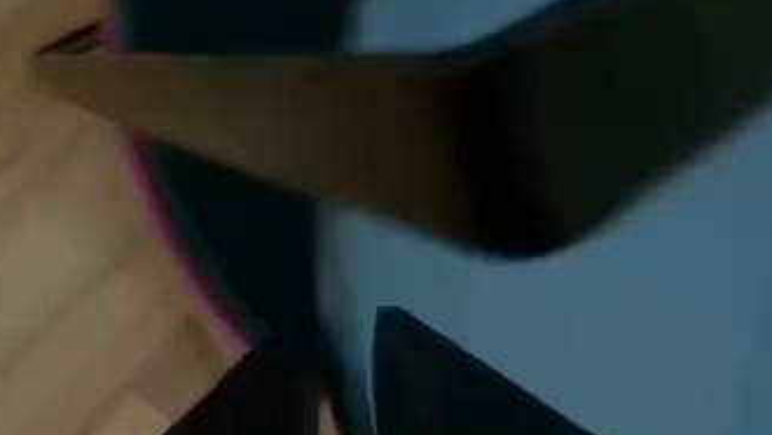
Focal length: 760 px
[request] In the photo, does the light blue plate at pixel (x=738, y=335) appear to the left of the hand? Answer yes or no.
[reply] No.
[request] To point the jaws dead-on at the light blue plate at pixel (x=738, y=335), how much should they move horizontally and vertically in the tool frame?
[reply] Right: 0.100 meters, then down: 0.035 meters.
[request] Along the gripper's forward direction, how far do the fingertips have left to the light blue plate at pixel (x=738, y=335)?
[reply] About 0.067 meters.
